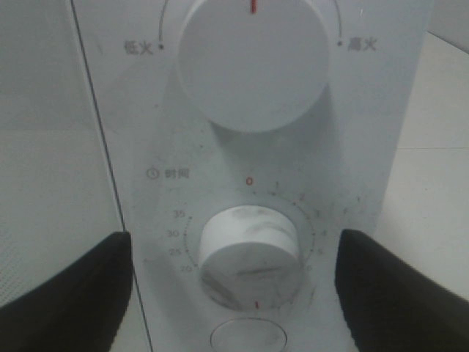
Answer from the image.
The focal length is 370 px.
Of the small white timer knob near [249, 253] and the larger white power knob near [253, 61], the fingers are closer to the small white timer knob.
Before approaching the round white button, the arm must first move 0.3 inches right and 2.5 inches down.
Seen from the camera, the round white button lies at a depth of 6.7 inches.
